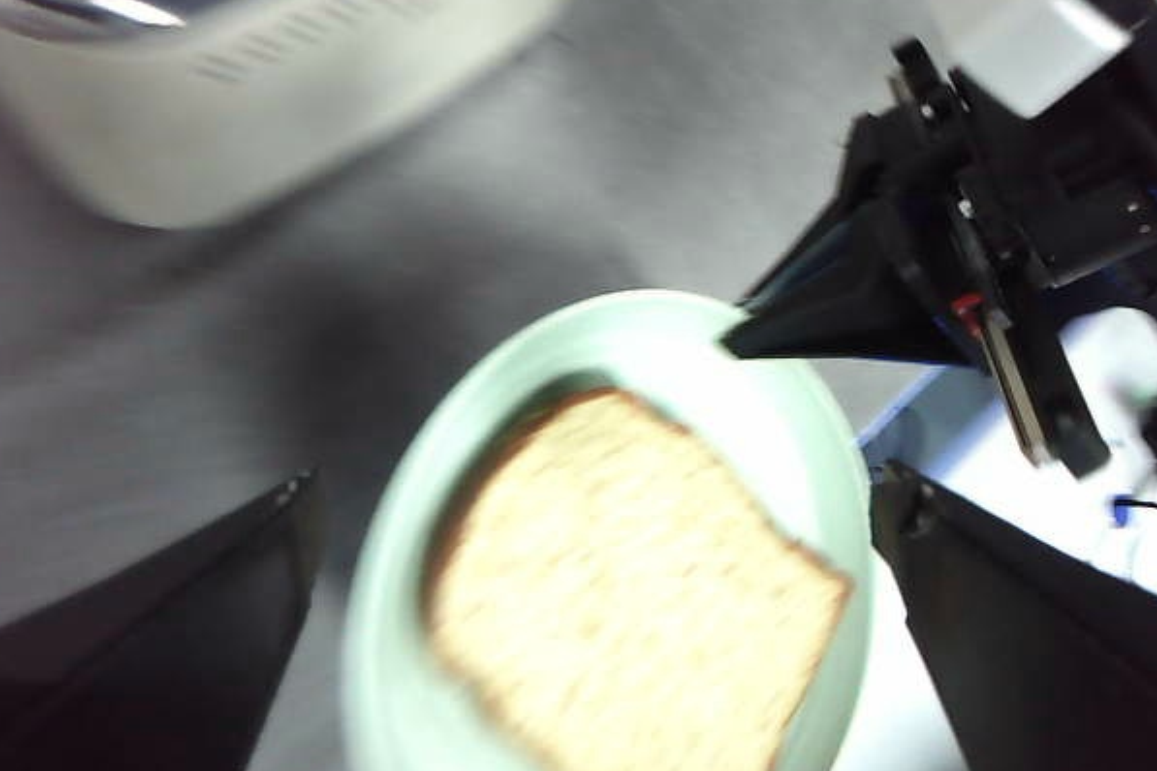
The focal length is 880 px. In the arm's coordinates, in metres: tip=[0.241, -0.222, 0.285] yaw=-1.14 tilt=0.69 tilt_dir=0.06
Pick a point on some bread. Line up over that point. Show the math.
Bread: pixel (621, 609)
Where the gripper would land: (469, 544)
Error right in the image: about 0.044 m
Error up in the image: about -0.018 m
Image right, in the arm's axes = (cos(yaw), sin(yaw)) = (cos(-1.14), sin(-1.14)) = (0.418, -0.909)
Image up, in the arm's axes = (-sin(yaw), cos(yaw)) = (0.909, 0.418)
Move = error right * image right + error up * image up = 0.044 * (0.418, -0.909) + (-0.018) * (0.909, 0.418) = (0.002, -0.048) m
Goal = tip + move = (0.241, -0.222) + (0.002, -0.048) = (0.243, -0.270) m
Distance to move = sqrt(0.002^2 + (-0.048)^2) = 0.048 m
Lined up before the move (within 0.02 m)? 0.048 >= 0.02, so no
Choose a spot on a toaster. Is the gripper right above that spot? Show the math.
Toaster: pixel (208, 24)
Where the gripper would land: (469, 544)
Error right in the image: about -0.077 m
Error up in the image: about 0.125 m
Image right, in the arm's axes = (cos(yaw), sin(yaw)) = (cos(-1.14), sin(-1.14)) = (0.418, -0.909)
Image up, in the arm's axes = (-sin(yaw), cos(yaw)) = (0.909, 0.418)
Move = error right * image right + error up * image up = -0.077 * (0.418, -0.909) + 0.125 * (0.909, 0.418) = (0.081, 0.122) m
Goal = tip + move = (0.241, -0.222) + (0.081, 0.122) = (0.322, -0.100) m
Distance to move = sqrt(0.081^2 + 0.122^2) = 0.146 m
Lined up (within 0.02 m)? 0.146 >= 0.02, so no
